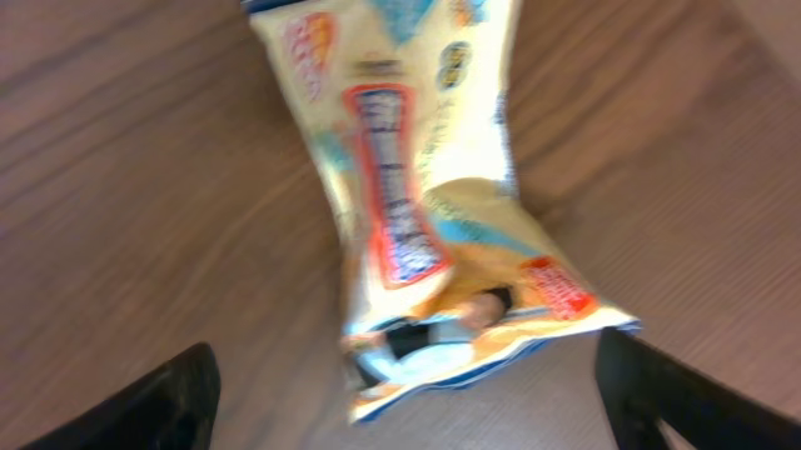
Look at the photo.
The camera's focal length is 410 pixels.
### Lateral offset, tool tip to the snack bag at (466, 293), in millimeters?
right by 27 mm

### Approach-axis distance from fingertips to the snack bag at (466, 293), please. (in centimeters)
about 6.1 cm

